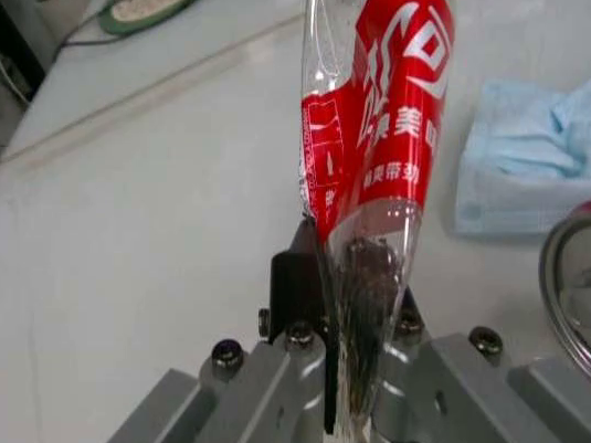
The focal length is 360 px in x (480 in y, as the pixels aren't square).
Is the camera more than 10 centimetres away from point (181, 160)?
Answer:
yes
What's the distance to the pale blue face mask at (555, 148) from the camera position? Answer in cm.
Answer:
19 centimetres
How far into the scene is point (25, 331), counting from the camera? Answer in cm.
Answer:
23 centimetres
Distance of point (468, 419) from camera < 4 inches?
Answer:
yes
